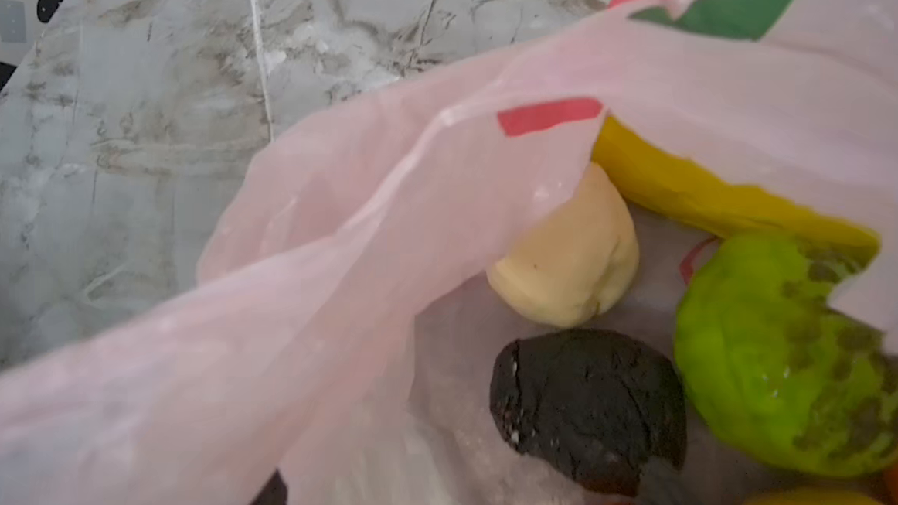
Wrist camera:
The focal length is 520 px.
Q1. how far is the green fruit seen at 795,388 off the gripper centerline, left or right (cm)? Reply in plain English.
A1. Should be 10.3 cm right.

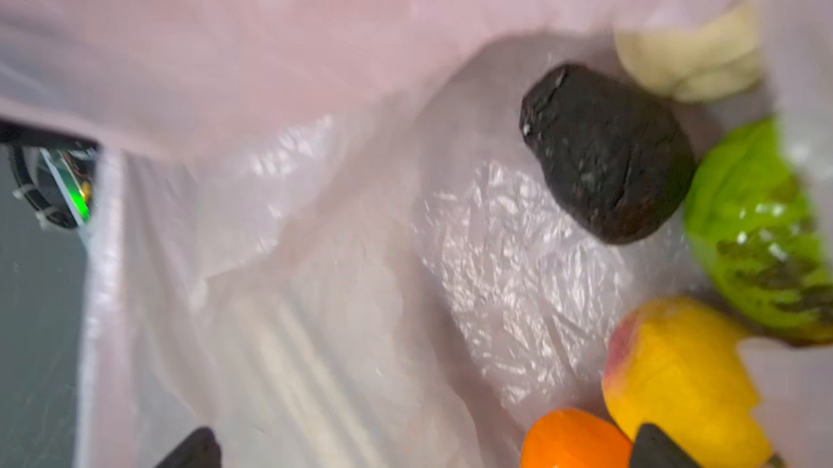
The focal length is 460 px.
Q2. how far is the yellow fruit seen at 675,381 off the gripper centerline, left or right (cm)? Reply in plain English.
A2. Should be 9.0 cm right.

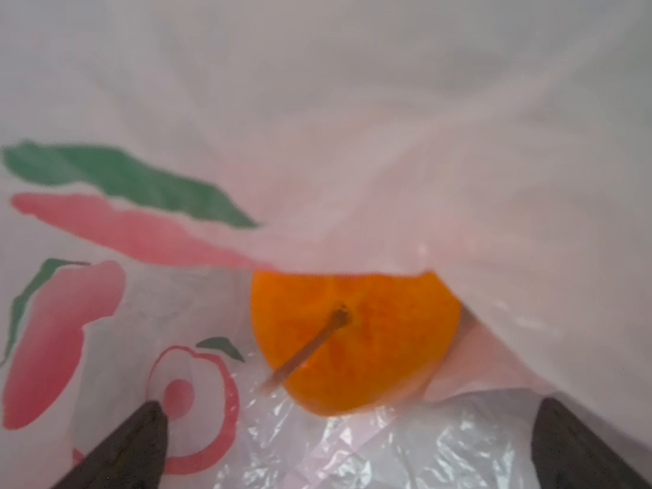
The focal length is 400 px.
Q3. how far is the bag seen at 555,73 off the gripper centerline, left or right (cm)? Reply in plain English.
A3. Should be 6.9 cm right.

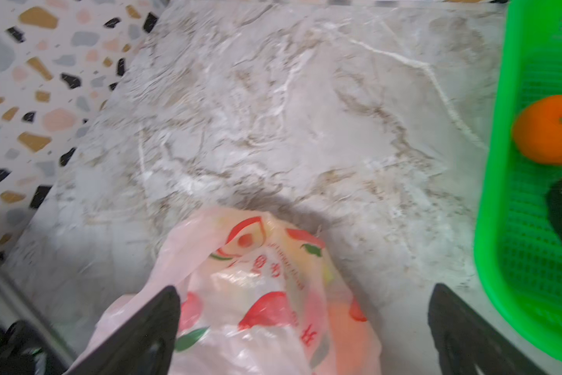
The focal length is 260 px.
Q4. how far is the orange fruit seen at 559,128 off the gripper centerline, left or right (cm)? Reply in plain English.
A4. Should be 26.6 cm right.

